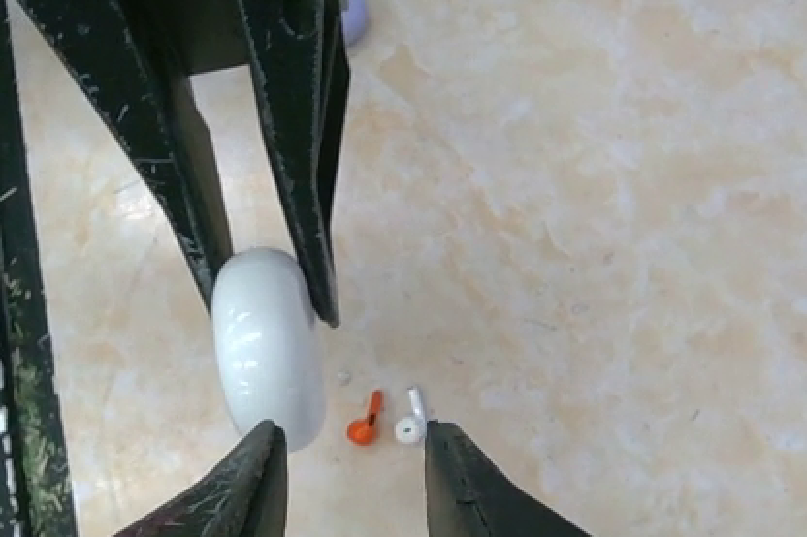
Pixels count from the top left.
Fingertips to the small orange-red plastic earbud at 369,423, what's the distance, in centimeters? About 27.9 centimeters.
